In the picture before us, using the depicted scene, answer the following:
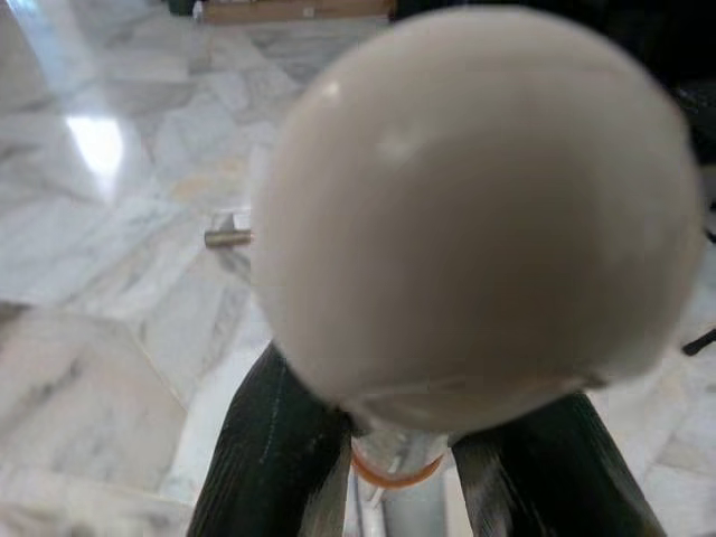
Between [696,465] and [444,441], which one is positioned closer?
[444,441]

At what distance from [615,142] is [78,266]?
1181mm

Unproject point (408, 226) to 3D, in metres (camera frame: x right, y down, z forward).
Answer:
(0.006, -0.006, 0.066)

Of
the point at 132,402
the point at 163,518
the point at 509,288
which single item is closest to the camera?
the point at 509,288

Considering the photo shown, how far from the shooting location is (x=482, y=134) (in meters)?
0.066

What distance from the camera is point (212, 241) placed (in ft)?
3.559

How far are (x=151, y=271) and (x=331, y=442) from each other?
1.076 metres

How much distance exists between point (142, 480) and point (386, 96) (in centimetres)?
84.9

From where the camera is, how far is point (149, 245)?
3.562 feet

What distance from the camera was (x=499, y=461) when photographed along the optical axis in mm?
68

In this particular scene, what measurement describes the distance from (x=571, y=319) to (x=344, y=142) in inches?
1.68

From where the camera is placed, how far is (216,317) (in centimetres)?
94.7

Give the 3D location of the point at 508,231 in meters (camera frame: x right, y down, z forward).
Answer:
(0.020, -0.005, 0.064)

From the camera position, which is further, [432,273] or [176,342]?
[176,342]

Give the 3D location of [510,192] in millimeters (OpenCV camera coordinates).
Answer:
(21, -11, 64)

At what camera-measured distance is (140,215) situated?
3.802 feet

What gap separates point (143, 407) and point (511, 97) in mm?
901

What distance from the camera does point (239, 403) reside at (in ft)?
0.220

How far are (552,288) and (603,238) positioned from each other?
1.0 cm

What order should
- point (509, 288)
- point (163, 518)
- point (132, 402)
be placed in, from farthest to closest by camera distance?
point (132, 402)
point (163, 518)
point (509, 288)

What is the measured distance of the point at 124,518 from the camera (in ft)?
2.308

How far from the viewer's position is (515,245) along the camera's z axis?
65 mm
